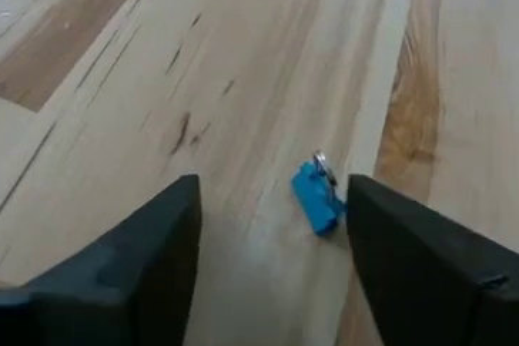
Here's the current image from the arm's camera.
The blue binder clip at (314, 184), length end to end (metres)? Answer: 0.018
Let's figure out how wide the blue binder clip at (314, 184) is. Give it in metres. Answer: 0.010
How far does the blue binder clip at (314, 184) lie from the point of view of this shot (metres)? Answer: 0.120
